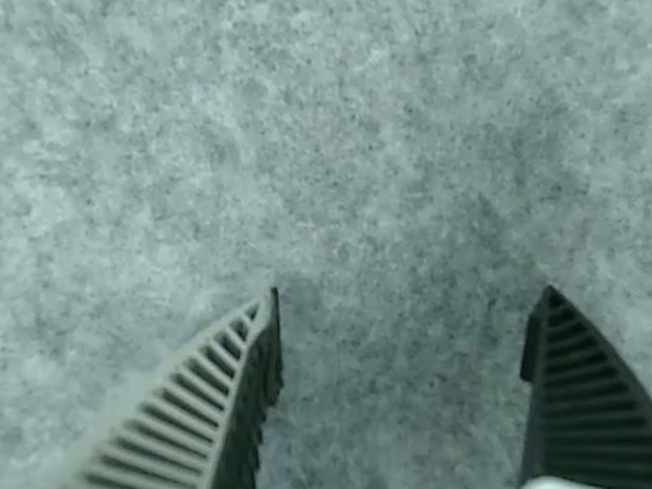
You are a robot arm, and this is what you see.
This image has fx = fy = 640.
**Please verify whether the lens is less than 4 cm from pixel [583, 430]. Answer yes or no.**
no

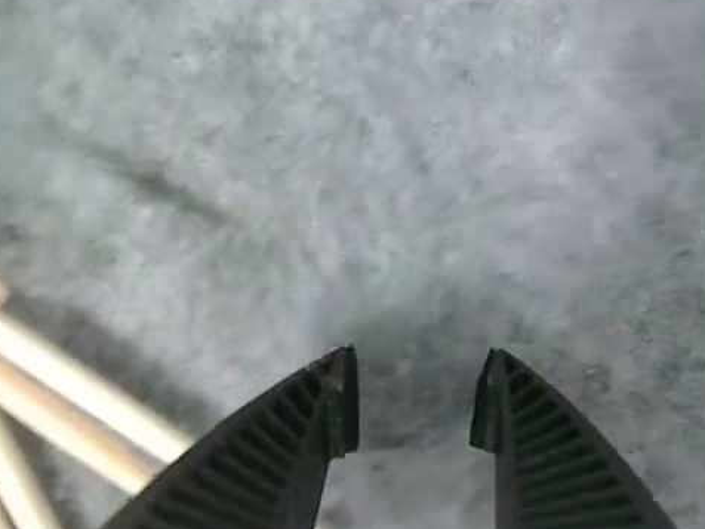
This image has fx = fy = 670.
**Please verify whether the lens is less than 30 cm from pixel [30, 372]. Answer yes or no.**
yes

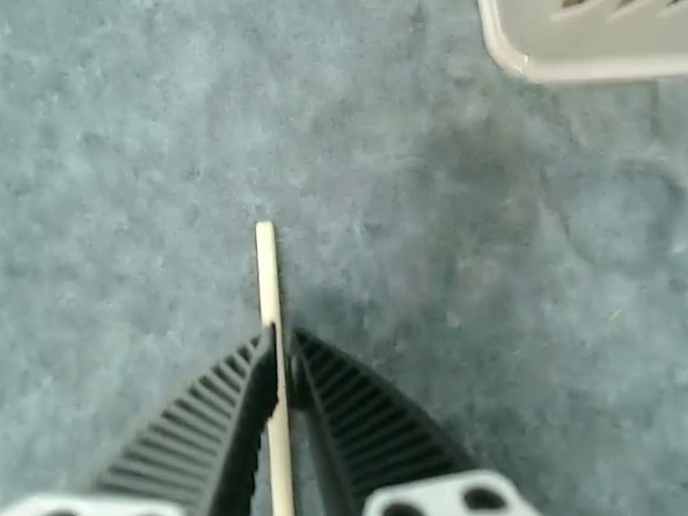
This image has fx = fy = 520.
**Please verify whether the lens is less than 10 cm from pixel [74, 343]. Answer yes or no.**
no

